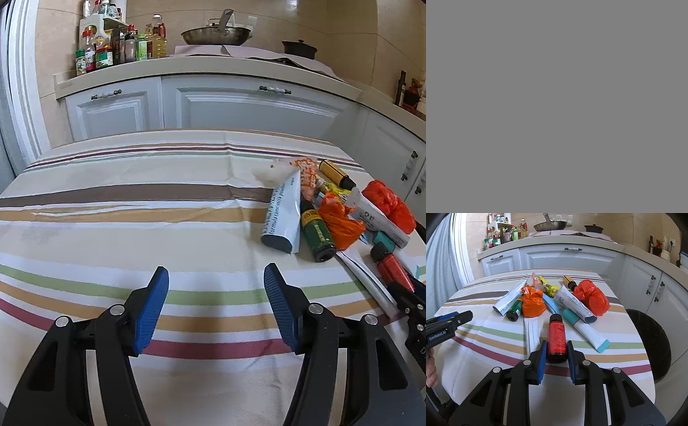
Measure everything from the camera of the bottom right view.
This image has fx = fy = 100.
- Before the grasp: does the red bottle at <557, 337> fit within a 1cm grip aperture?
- Nope.
